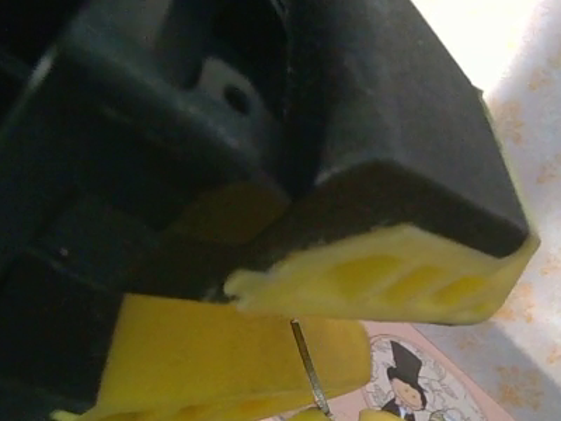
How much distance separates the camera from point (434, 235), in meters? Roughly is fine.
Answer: 0.06m
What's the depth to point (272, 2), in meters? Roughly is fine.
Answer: 0.07m
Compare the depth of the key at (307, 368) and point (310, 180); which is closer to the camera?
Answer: point (310, 180)
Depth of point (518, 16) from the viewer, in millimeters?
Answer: 524mm
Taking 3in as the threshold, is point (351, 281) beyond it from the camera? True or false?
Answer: false
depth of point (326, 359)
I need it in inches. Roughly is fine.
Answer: 4in
